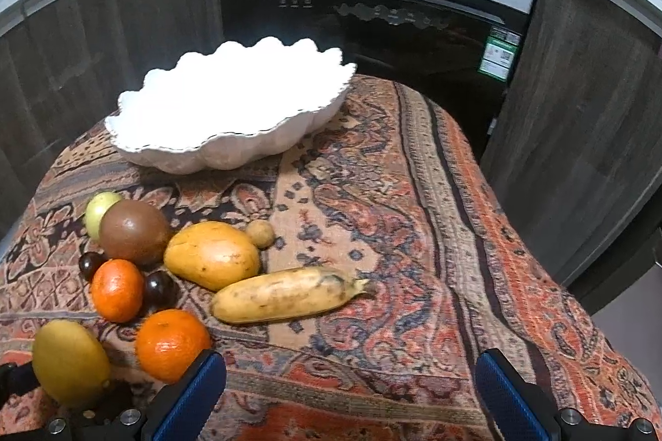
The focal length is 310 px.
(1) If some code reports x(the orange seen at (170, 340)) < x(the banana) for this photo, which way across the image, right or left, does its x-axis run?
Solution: Right
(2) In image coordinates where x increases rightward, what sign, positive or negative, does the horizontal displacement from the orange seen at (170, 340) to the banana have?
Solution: Positive
